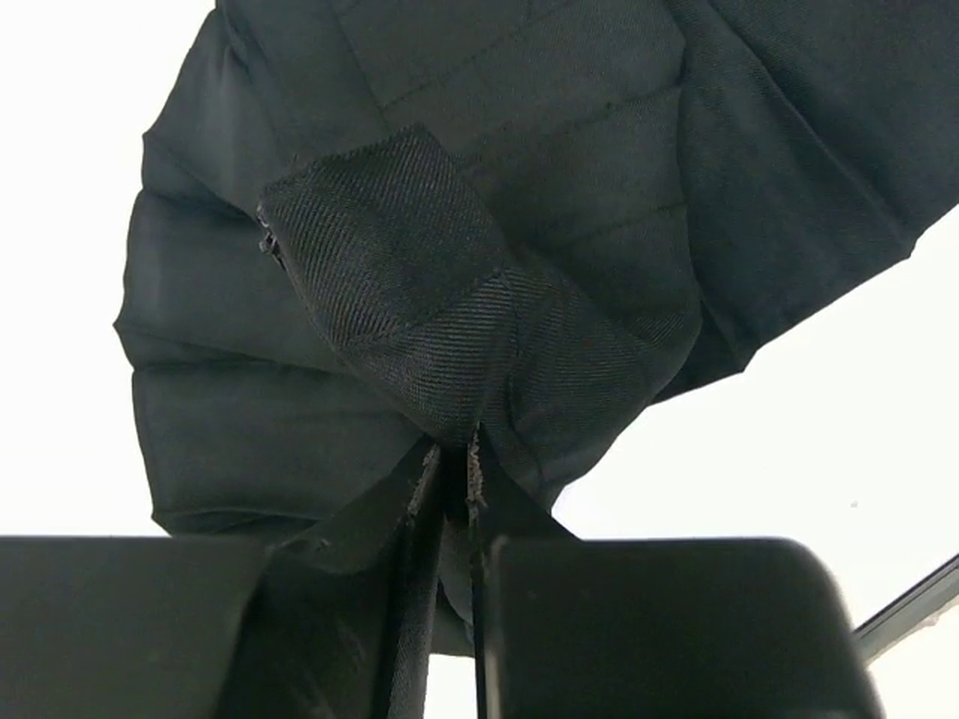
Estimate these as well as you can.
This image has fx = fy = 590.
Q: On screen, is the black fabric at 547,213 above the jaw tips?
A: Yes.
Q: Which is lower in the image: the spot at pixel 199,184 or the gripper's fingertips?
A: The gripper's fingertips.
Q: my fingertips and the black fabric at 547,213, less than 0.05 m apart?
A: No.
